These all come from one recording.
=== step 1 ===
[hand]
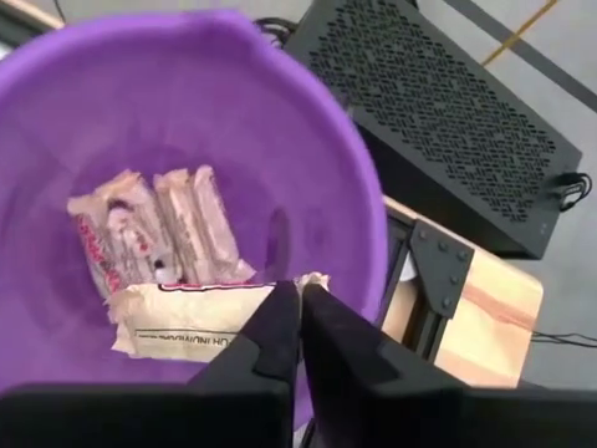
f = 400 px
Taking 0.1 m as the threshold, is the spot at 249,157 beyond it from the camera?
yep
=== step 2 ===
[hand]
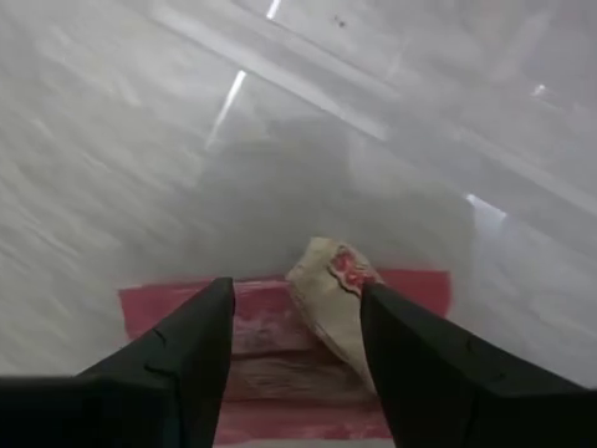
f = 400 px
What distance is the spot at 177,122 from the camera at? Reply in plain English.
Its depth is about 0.128 m.
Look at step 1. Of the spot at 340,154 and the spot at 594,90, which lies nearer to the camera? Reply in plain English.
The closer one is the spot at 340,154.
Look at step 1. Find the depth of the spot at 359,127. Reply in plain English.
Roughly 0.660 m from the viewpoint.
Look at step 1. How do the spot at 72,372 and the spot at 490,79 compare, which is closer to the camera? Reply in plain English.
Looks like the spot at 72,372.
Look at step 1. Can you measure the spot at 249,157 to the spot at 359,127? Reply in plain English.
Looks like 0.473 m.
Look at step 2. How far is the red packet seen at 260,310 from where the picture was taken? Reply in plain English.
Around 0.133 m.
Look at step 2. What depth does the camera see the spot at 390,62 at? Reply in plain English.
The spot at 390,62 sits about 0.126 m away.
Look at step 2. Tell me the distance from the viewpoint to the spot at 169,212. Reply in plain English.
It's roughly 0.133 m from the lens.
